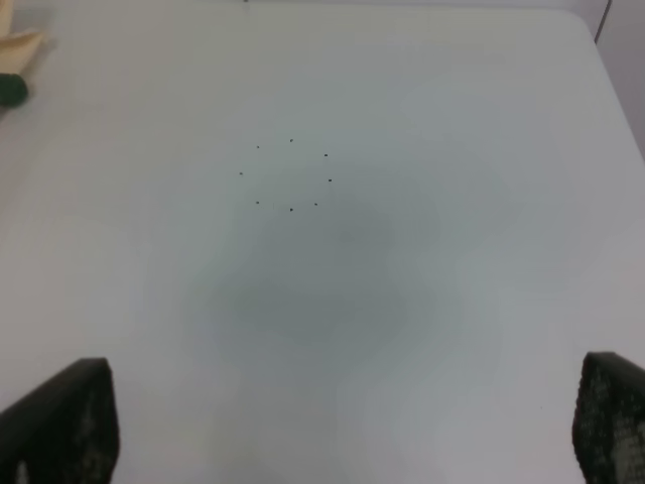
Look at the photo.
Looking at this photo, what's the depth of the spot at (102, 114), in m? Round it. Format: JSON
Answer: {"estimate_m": 0.57}
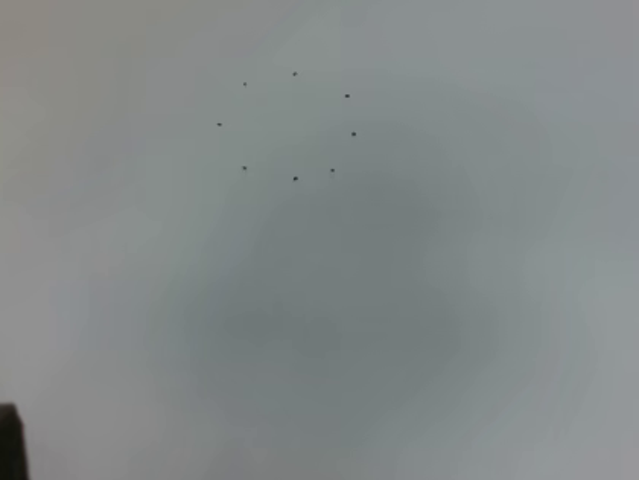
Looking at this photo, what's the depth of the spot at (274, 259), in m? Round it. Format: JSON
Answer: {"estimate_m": 0.46}
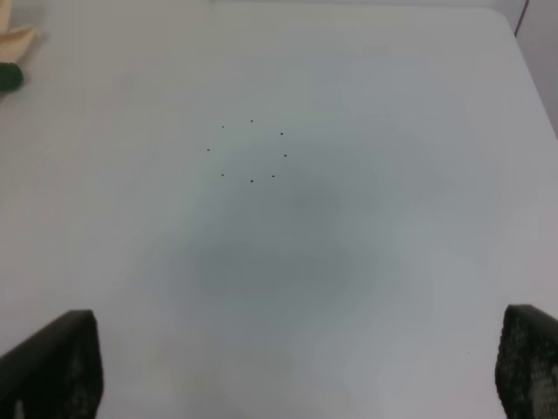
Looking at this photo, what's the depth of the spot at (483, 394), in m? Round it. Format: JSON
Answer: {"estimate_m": 0.37}
